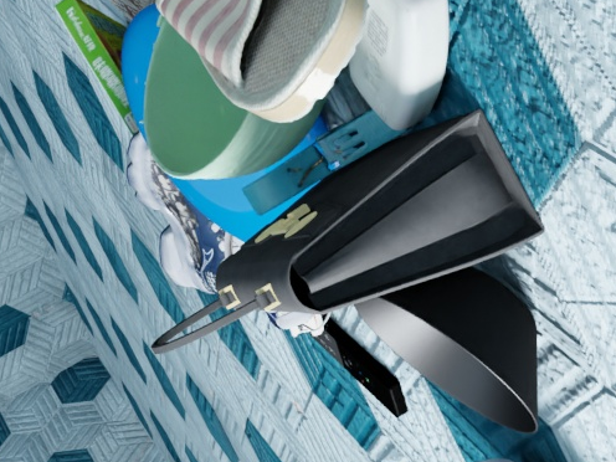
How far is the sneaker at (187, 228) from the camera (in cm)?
103.0
